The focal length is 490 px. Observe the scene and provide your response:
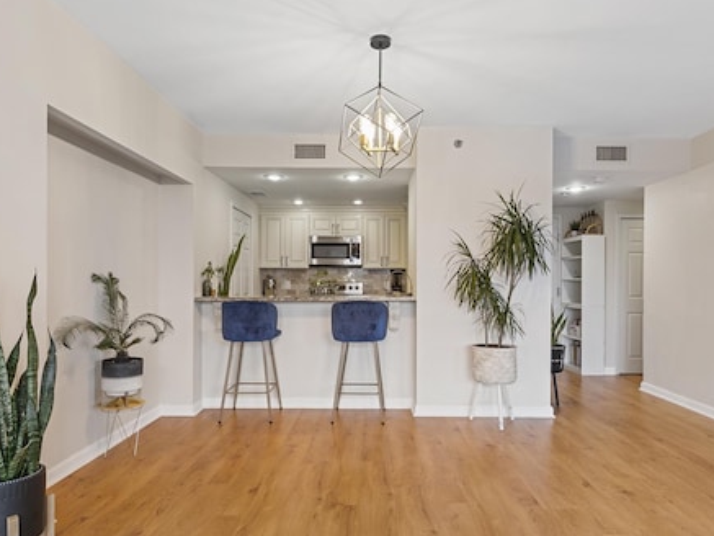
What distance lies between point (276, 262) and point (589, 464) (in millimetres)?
4770

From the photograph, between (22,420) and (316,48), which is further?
(316,48)

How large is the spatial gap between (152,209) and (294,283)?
3.10 metres

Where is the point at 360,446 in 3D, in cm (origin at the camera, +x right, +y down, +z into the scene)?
(3, 130, 347)

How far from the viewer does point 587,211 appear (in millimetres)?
6849

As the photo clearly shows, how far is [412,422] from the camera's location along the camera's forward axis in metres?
4.11

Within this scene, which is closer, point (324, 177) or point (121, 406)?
point (121, 406)

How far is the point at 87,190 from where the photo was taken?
3253mm

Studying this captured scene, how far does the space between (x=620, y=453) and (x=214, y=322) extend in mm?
3472

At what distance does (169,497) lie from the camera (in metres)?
2.64

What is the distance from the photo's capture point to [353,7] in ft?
8.11

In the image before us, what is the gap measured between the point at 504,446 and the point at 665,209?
3.27 metres

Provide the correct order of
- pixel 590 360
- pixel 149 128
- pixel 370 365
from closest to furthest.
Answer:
pixel 149 128 → pixel 370 365 → pixel 590 360

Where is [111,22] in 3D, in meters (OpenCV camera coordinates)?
(-1.30, -1.30, 2.67)

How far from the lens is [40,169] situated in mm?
2382

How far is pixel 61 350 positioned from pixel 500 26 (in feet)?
10.3

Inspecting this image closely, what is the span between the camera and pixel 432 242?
4313 millimetres

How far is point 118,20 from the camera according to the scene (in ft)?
8.70

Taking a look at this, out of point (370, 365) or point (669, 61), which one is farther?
point (370, 365)

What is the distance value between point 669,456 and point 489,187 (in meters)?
2.47

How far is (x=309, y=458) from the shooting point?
3.24m

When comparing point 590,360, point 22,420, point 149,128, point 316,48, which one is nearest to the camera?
point 22,420

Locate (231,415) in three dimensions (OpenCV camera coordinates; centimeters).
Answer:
(-113, 133, 435)
